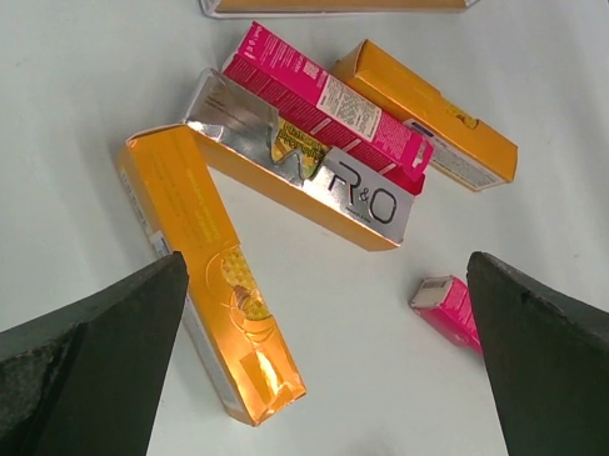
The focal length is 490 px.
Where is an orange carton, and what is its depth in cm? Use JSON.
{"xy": [233, 329], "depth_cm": 29.0}
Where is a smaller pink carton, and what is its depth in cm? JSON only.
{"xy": [442, 301], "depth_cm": 39.4}
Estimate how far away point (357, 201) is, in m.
0.364
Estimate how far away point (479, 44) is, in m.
0.543
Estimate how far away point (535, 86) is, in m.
0.585
